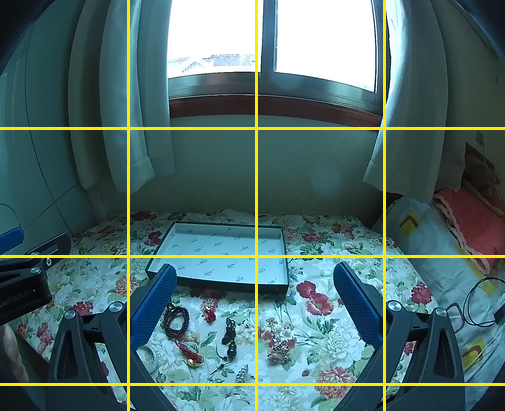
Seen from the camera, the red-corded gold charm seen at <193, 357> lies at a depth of 25.3 centimeters.
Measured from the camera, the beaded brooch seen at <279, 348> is 27.5 centimeters away.
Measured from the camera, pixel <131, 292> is 36.2 centimeters away.
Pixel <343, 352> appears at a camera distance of 26.3 centimeters.
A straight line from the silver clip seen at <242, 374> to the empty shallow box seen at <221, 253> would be 31.8 centimeters long.
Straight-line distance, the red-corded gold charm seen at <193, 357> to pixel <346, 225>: 63.5 centimeters.
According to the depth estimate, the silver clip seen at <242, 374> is 23.5 centimeters from the camera.
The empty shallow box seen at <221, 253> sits 50.2 centimeters from the camera.
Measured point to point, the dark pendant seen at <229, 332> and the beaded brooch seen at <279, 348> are 9.6 centimeters apart.
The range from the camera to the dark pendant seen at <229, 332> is 30.6 centimeters.
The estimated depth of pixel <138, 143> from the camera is 47.1 centimeters.
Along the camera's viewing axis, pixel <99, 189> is 70.1 centimeters out.
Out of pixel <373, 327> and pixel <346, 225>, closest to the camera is pixel <373, 327>.
